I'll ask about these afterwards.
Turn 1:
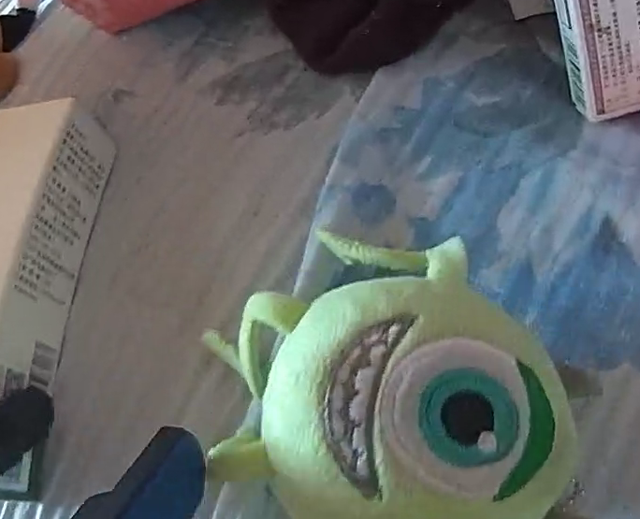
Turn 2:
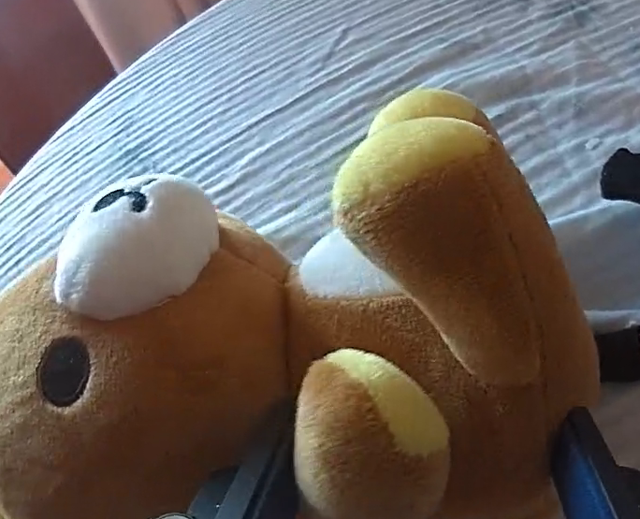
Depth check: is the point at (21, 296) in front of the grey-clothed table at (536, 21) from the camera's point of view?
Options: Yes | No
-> Yes
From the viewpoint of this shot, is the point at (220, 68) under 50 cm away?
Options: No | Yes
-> Yes
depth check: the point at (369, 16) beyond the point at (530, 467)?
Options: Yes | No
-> Yes
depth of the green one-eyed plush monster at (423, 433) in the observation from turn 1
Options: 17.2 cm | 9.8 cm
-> 9.8 cm
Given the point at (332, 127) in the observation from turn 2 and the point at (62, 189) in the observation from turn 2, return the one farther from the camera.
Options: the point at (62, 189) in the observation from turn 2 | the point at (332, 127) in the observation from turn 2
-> the point at (62, 189) in the observation from turn 2
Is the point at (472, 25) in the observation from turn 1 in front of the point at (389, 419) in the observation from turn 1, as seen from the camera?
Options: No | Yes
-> No
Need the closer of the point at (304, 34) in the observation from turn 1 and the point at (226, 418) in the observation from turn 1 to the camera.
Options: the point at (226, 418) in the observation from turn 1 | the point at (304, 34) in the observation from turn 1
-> the point at (226, 418) in the observation from turn 1
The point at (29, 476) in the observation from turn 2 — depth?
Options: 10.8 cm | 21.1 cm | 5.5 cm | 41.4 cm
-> 10.8 cm
